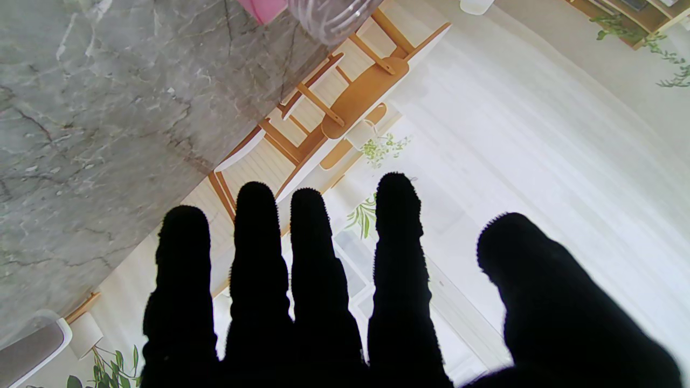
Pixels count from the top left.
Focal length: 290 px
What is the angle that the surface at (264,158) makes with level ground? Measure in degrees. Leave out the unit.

74

